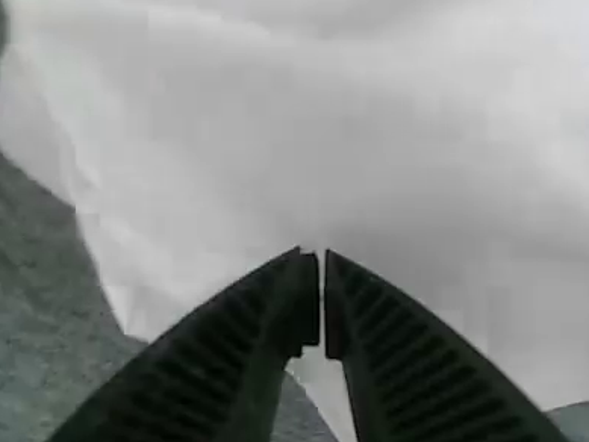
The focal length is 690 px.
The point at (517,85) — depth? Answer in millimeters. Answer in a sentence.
Measured from the camera, the point at (517,85) is 110 mm away.
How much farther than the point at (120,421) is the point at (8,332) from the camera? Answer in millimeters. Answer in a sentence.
From the camera, the point at (8,332) is more distant than the point at (120,421) by 75 mm.
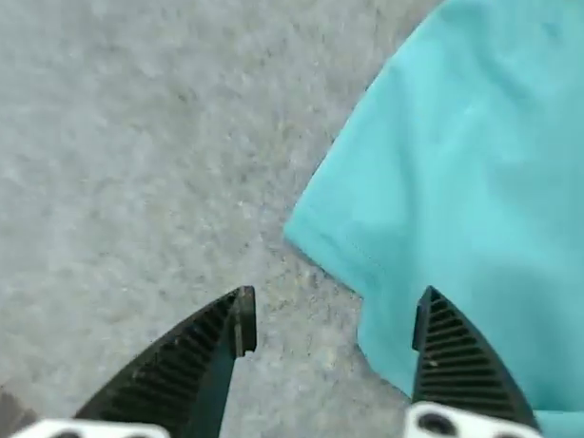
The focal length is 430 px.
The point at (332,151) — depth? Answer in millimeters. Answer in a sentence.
Measured from the camera, the point at (332,151) is 206 mm away.
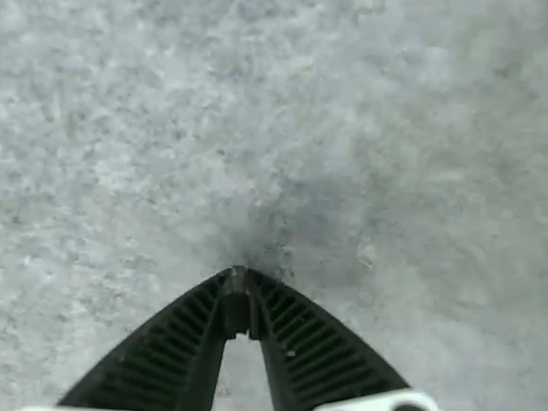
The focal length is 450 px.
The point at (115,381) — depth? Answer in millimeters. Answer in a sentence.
Measured from the camera, the point at (115,381) is 83 mm away.
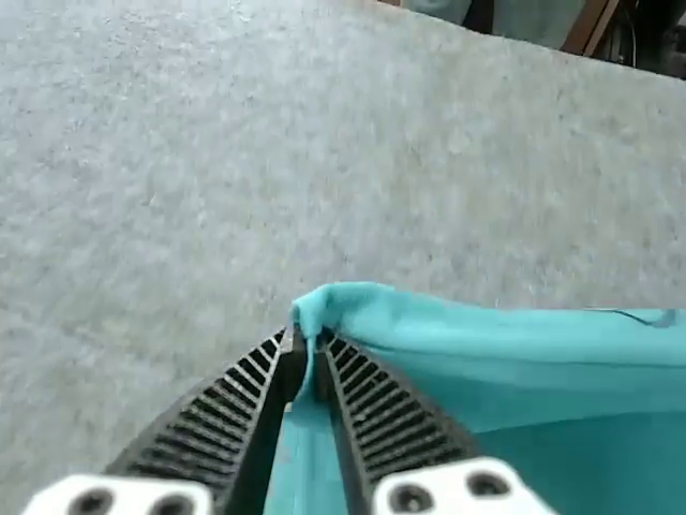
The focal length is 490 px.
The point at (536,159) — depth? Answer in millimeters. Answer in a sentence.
Measured from the camera, the point at (536,159) is 288 mm away.
